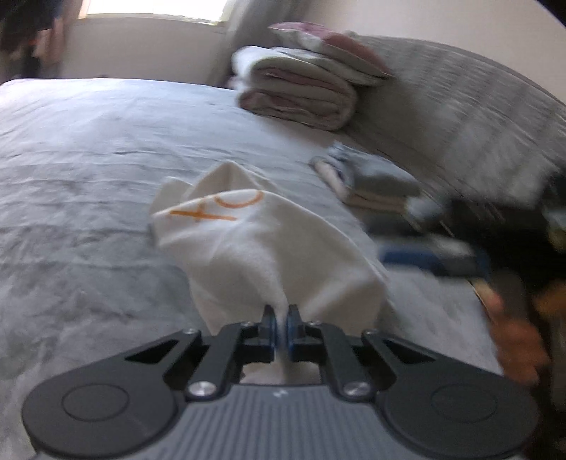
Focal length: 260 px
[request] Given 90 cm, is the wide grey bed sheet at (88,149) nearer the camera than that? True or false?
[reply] true
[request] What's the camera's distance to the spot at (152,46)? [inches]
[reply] 60
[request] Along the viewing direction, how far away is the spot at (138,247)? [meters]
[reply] 0.25
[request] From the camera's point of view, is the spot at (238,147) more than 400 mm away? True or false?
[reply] true
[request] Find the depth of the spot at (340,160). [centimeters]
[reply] 49
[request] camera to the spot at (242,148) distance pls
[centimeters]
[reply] 55
